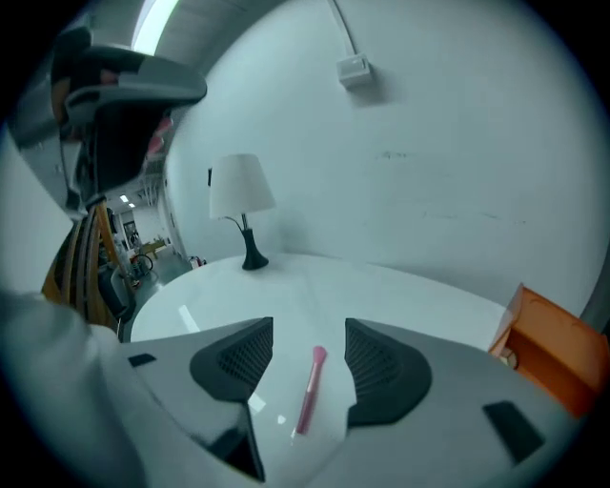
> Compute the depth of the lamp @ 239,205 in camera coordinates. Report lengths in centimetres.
Estimated at 33.8 cm.
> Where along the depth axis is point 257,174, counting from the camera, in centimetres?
That's 36.8 cm.
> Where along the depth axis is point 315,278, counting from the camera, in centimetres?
38.1 cm from the camera.
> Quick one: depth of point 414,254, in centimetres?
Close to 33.7 cm.
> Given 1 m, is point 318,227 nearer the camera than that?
Yep.
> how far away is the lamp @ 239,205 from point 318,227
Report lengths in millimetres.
Roughly 259 mm in a straight line.
